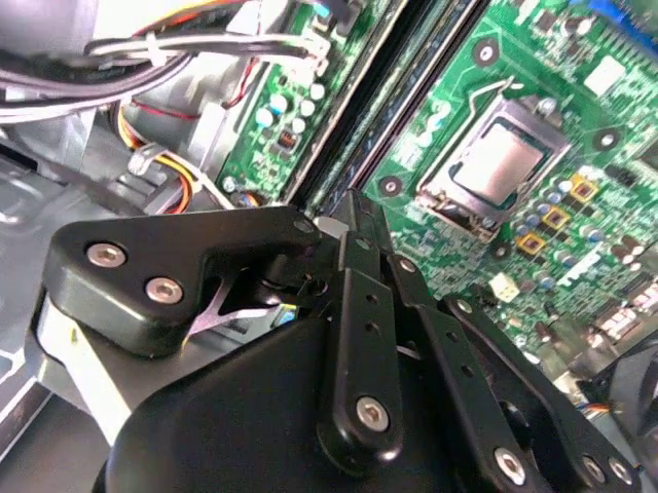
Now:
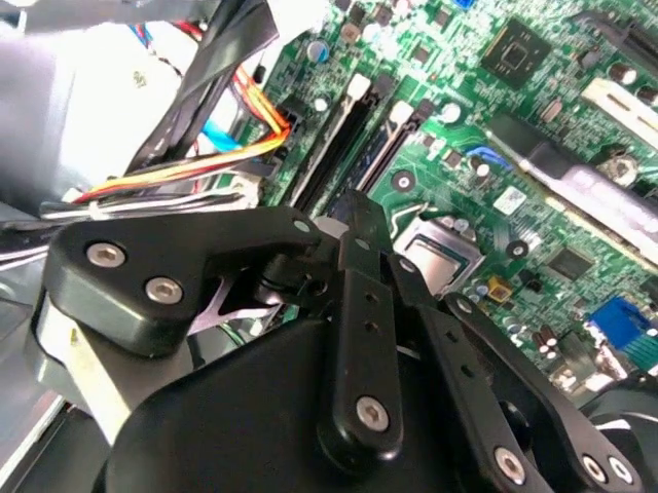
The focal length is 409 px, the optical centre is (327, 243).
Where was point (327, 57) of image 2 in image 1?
out of view
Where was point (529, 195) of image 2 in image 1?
[628, 68]
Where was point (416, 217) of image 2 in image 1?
[498, 95]
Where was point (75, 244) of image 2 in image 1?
on the gripper
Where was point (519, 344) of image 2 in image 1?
[595, 261]
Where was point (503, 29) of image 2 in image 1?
out of view
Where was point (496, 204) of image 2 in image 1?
[587, 82]
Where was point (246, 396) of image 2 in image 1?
on the gripper
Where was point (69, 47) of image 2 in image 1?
out of view
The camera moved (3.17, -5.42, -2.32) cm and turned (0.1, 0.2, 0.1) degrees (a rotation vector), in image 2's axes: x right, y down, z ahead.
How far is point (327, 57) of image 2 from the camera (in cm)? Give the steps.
Match in image 1: out of view, so can't triangulate
Estimated depth ≈ 17.6 cm
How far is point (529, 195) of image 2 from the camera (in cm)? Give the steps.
Match in image 1: (628, 68)
Lens distortion: small
Without the rotation = (628, 68) rotated by (-0.1, -0.2, -0.1) degrees = (625, 69)
Shift in y = 69 − 195 = -126 px
Pixels from centre = 69 − 243 = -174 px
Depth = (focal length × move down − pixels from centre × move ahead) / shift = (409 × (-5.42) − (-174) × (-2.32)) / (-126) = (-2216.78 − 403.68) / (-126) = -2620.46 / (-126) = 20.8 cm
